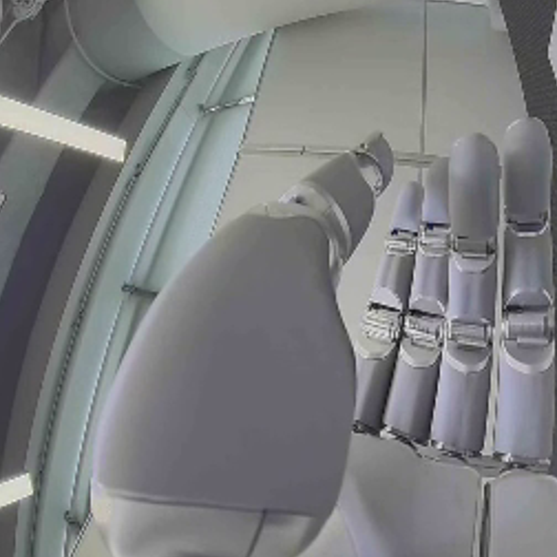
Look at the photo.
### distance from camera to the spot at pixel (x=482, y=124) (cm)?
About 97.2 centimetres.

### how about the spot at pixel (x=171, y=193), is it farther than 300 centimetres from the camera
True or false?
False

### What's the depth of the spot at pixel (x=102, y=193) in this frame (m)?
Roughly 1.498 metres from the viewpoint.

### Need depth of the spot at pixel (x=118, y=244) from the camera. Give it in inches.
Looks like 63.0 inches.

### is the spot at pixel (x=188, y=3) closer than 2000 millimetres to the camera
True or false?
True

